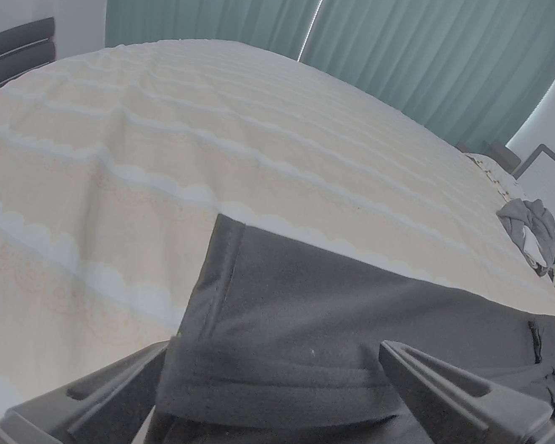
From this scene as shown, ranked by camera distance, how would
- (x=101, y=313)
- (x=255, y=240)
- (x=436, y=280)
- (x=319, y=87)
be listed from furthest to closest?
(x=319, y=87)
(x=436, y=280)
(x=255, y=240)
(x=101, y=313)

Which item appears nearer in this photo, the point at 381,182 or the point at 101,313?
the point at 101,313

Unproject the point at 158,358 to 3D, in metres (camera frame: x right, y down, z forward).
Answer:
(-0.048, 0.054, 0.070)

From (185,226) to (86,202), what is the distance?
66mm

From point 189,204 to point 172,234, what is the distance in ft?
0.088

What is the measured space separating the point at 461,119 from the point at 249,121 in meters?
1.811

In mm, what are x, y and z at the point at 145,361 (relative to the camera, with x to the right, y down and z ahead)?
(-49, 51, 64)

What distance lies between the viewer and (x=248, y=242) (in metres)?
0.132

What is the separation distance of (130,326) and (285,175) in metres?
0.166

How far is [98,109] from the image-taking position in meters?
0.182

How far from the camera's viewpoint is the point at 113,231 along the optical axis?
10.6cm

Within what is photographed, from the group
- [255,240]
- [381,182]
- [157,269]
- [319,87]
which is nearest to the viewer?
[157,269]

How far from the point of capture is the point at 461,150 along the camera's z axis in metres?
1.329

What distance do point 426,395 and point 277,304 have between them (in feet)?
0.262

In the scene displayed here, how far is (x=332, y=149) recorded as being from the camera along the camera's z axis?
27.6 centimetres

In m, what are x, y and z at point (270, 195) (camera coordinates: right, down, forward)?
(-0.006, -0.021, 0.172)

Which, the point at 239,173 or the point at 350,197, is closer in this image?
the point at 239,173

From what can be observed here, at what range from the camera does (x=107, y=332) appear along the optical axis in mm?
73

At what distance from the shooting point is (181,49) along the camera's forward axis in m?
0.491

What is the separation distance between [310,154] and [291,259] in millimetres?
152

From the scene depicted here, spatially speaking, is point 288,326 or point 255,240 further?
point 255,240

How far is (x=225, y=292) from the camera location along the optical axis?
106 mm

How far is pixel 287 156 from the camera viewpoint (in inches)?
8.79
